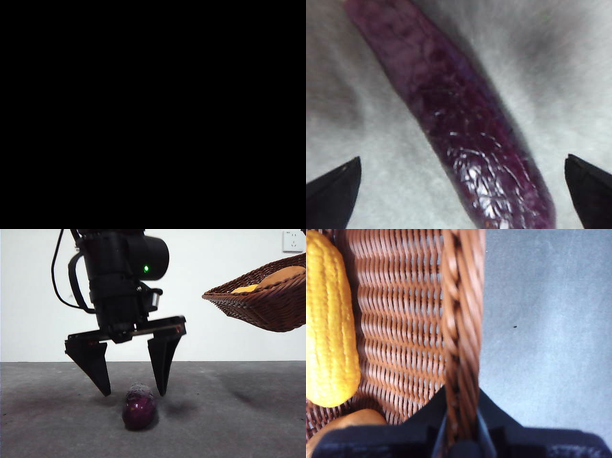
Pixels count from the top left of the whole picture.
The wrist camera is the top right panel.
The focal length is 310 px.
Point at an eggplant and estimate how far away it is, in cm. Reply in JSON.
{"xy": [459, 138], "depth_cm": 12.5}
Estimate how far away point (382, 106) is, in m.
0.150
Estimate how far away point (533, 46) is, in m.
0.154
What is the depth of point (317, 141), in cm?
15.0
